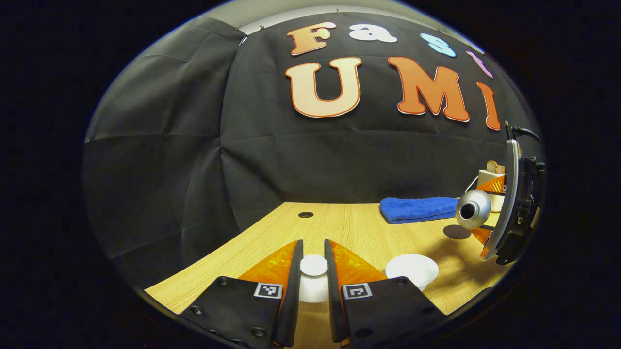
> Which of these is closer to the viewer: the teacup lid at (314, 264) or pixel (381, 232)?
The teacup lid at (314, 264)
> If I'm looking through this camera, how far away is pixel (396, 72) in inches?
16 in
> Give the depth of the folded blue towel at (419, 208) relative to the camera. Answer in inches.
18 in
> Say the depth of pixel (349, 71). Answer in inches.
18 in
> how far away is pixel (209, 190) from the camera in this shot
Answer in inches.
21 in
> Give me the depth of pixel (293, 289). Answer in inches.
3 in
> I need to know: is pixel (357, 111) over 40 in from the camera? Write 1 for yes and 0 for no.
0
